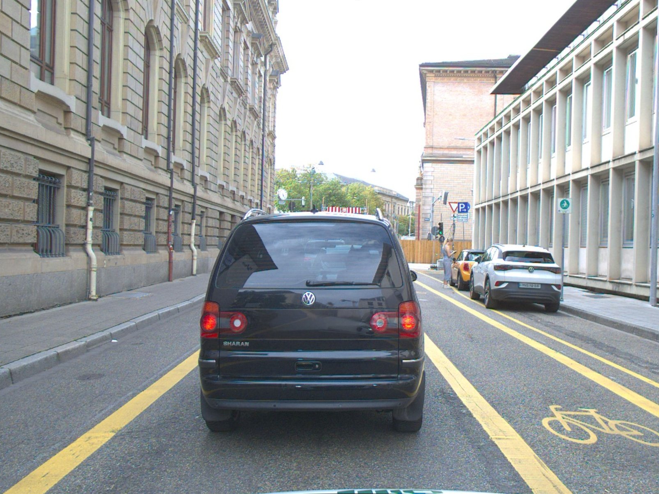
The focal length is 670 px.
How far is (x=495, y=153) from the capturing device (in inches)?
1521

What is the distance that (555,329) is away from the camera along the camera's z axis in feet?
42.4

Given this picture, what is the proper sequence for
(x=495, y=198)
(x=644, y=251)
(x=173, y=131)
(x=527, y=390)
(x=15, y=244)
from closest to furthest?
1. (x=527, y=390)
2. (x=15, y=244)
3. (x=644, y=251)
4. (x=173, y=131)
5. (x=495, y=198)

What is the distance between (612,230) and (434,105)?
1773 inches

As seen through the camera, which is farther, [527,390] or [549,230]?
[549,230]

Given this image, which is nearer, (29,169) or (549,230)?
(29,169)

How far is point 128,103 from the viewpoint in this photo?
18.0 meters

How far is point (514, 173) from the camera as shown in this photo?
34.7 metres

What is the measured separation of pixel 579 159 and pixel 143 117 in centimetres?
1594

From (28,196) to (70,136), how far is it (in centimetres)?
247

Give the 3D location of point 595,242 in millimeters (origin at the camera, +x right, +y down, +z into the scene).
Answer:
(9346, -139, 23025)

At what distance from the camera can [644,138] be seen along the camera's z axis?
1913 cm

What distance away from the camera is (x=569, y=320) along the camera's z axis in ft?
47.7

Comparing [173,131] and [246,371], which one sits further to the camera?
[173,131]

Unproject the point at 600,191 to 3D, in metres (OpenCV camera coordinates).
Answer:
(9.52, -1.86, 23.00)

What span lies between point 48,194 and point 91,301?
2377mm

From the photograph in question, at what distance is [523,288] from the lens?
1621 cm

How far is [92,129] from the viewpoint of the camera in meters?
15.3

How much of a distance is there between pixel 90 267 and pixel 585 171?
56.2ft

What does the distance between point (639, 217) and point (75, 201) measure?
50.1 ft

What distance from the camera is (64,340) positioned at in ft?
32.2

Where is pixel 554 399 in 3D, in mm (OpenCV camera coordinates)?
(2292, 1485, 6696)

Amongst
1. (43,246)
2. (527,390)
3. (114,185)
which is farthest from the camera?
(114,185)
